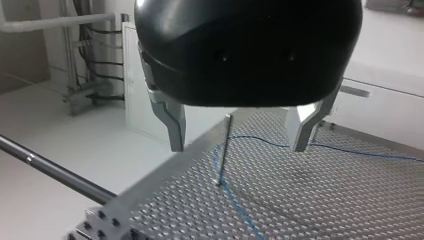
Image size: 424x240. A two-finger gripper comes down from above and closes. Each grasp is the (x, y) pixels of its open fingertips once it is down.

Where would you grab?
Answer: [[217, 126], [236, 132]]

